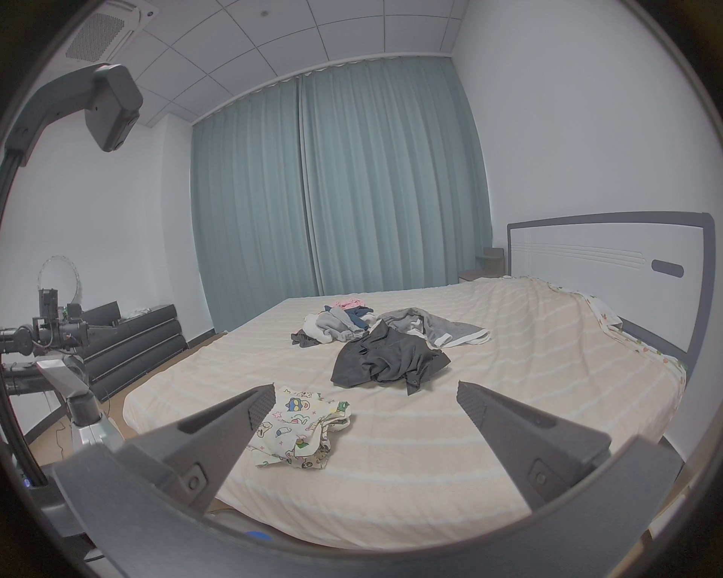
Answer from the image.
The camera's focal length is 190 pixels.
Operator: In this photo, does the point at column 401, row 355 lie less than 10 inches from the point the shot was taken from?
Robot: No.
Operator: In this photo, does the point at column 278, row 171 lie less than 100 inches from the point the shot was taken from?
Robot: Yes.
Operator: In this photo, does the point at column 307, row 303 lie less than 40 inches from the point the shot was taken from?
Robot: No.
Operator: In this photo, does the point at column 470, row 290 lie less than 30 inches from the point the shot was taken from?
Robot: No.
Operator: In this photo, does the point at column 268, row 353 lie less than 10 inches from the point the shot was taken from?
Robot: No.
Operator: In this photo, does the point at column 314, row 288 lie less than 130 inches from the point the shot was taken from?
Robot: Yes.
